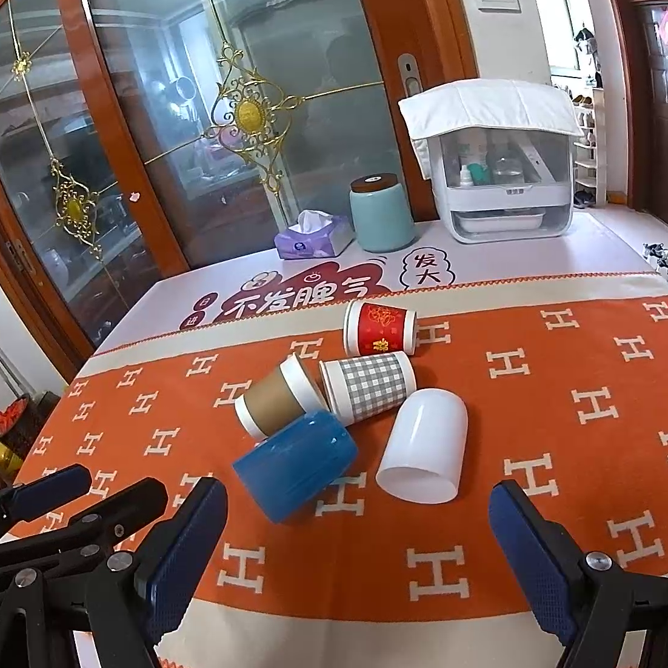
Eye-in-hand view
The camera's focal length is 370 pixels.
What's the physical length of the blue plastic cup at (313, 451)? A rough figure will do.
4in
Would you mind estimating how wide the blue plastic cup at (313, 451) is? A rough figure will do.
3in
the depth at the brown paper cup at (286, 394)? A rough figure will do.
15in
For the teal canister and the blue plastic cup at (313, 451), which is farther from the camera?
the teal canister
